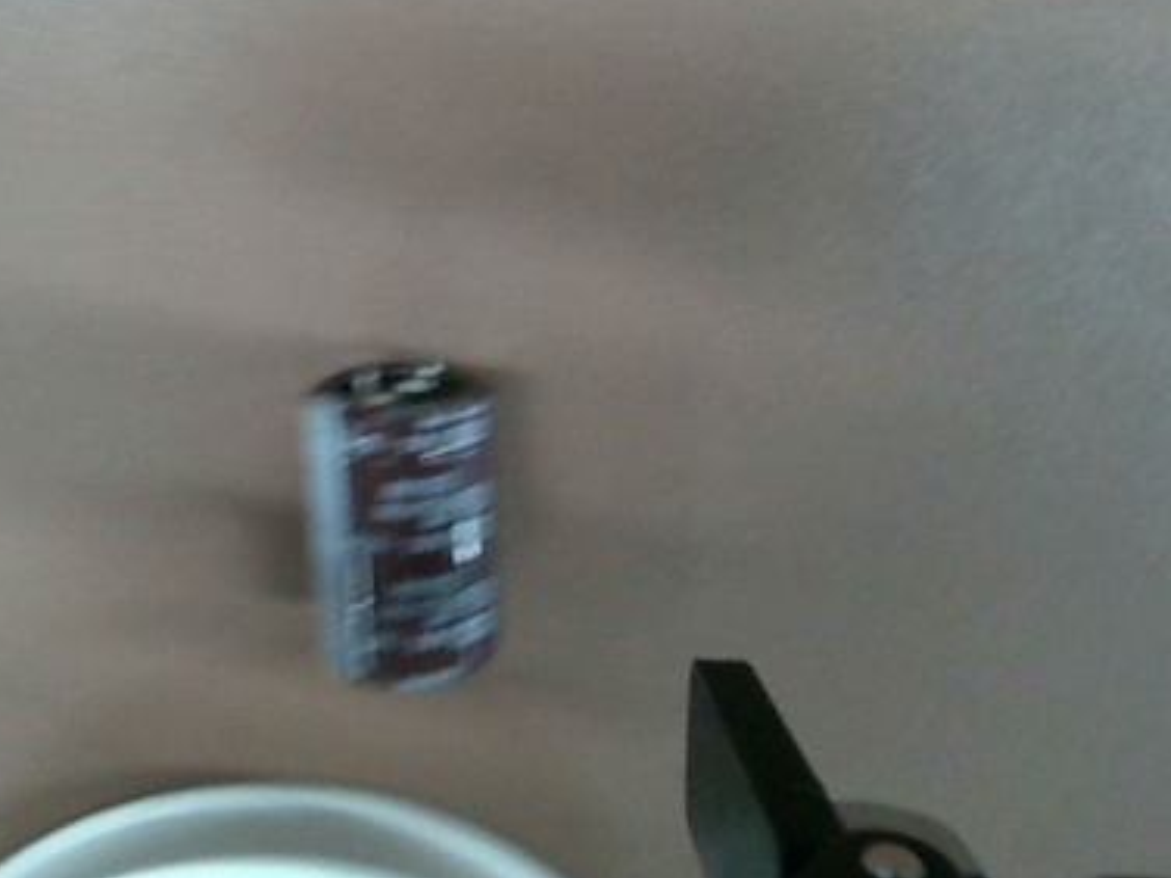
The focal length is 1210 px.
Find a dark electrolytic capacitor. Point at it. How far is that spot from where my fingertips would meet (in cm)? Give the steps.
Where the fingertips would meet: pixel (332, 725), depth ≈ 16.4 cm
Dark electrolytic capacitor: pixel (403, 428), depth ≈ 18.4 cm
Forward = object depth − fingertip depth = 18.4 − 16.4 = 2.0 cm
Right of the fingertips ≈ 1.0 cm
Down from the fingertips ≈ -3.8 cm
Distance = √(forward² + right² + down²) = √(2.0² + 1.0² + (-3.8)²) = 4.4 cm
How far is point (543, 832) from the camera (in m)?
0.23
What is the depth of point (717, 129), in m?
0.20
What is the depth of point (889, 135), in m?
0.20
